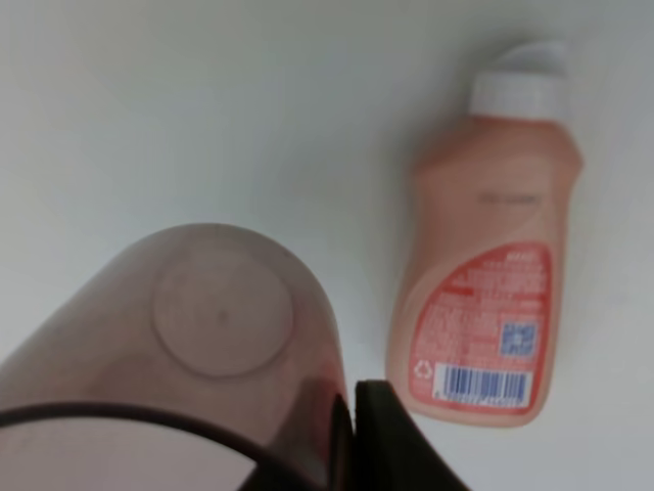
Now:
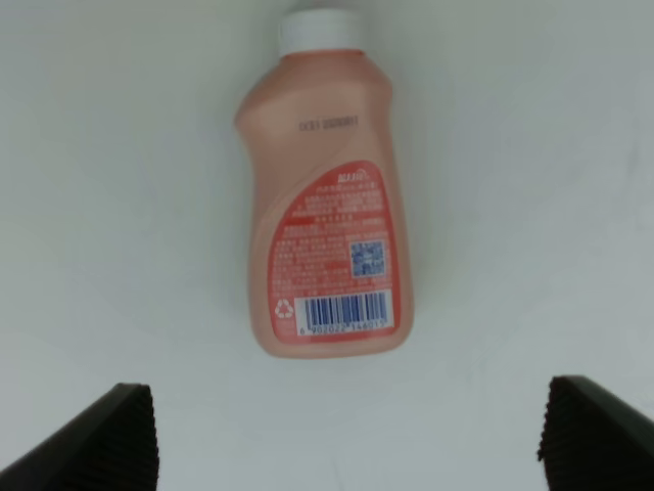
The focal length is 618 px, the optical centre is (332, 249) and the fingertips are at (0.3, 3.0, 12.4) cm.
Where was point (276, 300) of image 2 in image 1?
[417, 359]
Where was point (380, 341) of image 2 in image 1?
[510, 418]
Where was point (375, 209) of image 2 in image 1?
[537, 292]
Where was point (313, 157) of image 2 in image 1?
[486, 230]
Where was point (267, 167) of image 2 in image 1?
[436, 228]
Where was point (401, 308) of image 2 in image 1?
[538, 391]
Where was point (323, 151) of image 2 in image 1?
[498, 227]
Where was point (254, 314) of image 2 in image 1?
[391, 364]
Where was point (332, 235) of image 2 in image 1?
[487, 310]
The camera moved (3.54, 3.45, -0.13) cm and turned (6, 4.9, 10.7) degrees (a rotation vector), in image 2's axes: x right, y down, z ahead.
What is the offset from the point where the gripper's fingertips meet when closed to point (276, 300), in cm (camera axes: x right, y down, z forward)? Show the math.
Same point in image 1: (417, 359)
Lens distortion: small
Without the rotation = (417, 359) rotated by (-6, -4.9, -10.7) degrees = (390, 412)
Shift in x = 390 - 276 = 114 px
Pixels from centre = 390 - 332 = 58 px
Depth = (focal length · move right - pixels from centre · move ahead) / shift = (618 · 3.54 - 58 · (-0.13)) / 114 = (2187.72 - (-7.54)) / 114 = 2195.26 / 114 = 19.3 cm
Right of the camera = (x - centre x) · depth / focal length = (276 - 332) · 19.3 / 618 = -1.7 cm
Down from the camera = (y - centre y) · depth / focal length = (300 - 249) · 19.3 / 618 = 1.6 cm
From the fingertips = (right, down, depth) - fingertips = (-1.7, 1.6, 19.3) - (0.3, 3.0, 12.4) = (-2.0, -1.4, 6.9) cm
Between the fingers? no
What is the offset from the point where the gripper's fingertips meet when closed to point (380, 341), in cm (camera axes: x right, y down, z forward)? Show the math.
Same point in image 1: (510, 418)
Lens distortion: small
Without the rotation = (510, 418) rotated by (-6, -4.9, -10.7) degrees = (493, 453)
Shift in x = 493 - 380 = 113 px
Pixels from centre = 493 - 332 = 161 px
Depth = (focal length · move right - pixels from centre · move ahead) / shift = (618 · 3.54 - 161 · (-0.13)) / 113 = (2187.72 - (-20.93)) / 113 = 2208.65 / 113 = 19.5 cm
Right of the camera = (x - centre x) · depth / focal length = (380 - 332) · 19.5 / 618 = 1.5 cm
Down from the camera = (y - centre y) · depth / focal length = (341 - 249) · 19.5 / 618 = 2.9 cm
From the fingertips = (right, down, depth) - fingertips = (1.5, 2.9, 19.5) - (0.3, 3.0, 12.4) = (1.2, -0.1, 7.1) cm
Between the fingers? no
